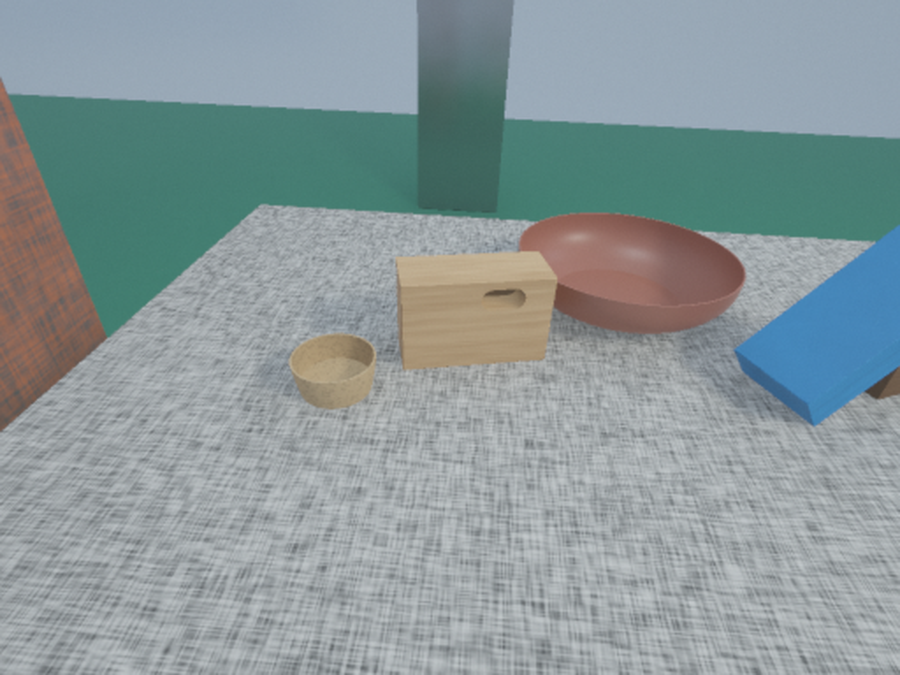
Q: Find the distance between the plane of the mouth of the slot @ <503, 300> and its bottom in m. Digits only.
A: 0.018
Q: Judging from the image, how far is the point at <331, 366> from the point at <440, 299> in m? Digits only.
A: 0.083
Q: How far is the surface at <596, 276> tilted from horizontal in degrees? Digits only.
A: 1
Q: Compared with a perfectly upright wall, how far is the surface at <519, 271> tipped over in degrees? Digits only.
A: 89
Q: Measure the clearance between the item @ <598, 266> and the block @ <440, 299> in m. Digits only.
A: 0.007
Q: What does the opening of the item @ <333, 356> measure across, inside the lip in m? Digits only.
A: 0.048
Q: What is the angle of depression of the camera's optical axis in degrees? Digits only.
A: 34
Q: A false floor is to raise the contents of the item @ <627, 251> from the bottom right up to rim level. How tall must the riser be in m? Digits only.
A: 0.040
